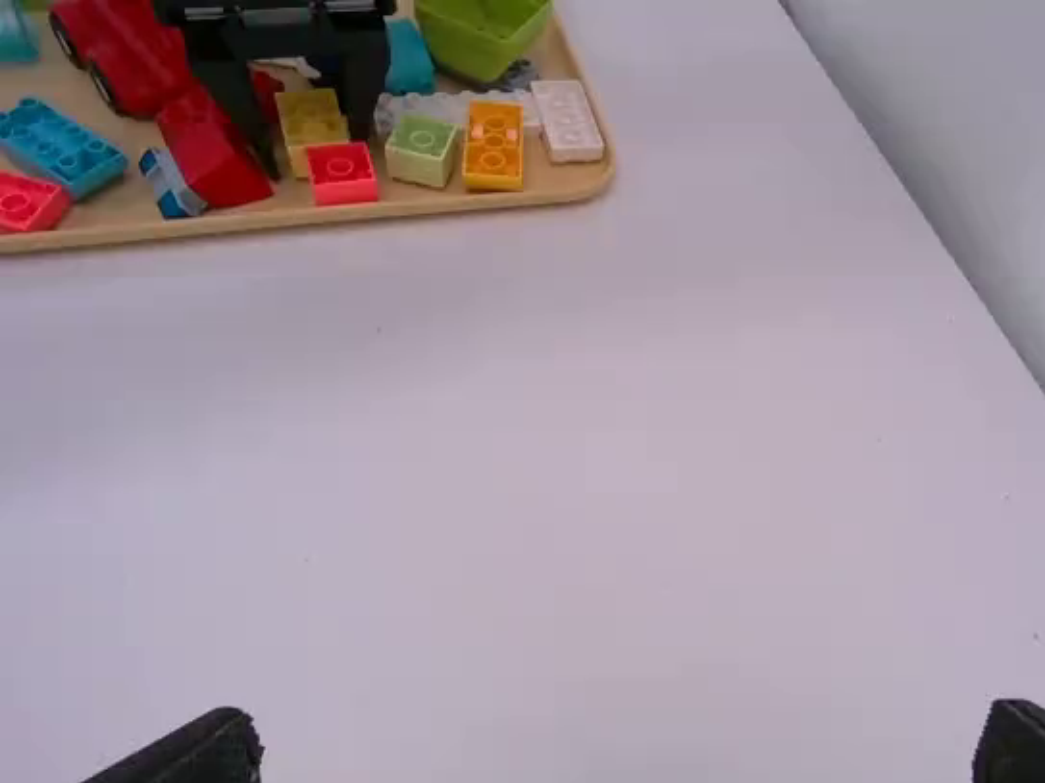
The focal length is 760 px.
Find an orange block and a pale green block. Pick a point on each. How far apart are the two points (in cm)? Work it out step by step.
Orange block: at (495, 147), depth ≈ 41.8 cm
Pale green block: at (420, 152), depth ≈ 40.9 cm
Offset across the image ≈ 4.0 cm
Depth offset = 41.8 - 40.9 = 0.9 cm
Straight-line distance = √(offset across the image² + depth offset²) = √(4.0² + 0.9²) = 4.1 cm
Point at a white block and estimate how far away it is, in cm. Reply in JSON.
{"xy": [568, 120], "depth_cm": 45.6}
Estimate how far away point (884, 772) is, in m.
0.300
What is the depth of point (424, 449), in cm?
34.5
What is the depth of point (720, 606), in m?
0.326
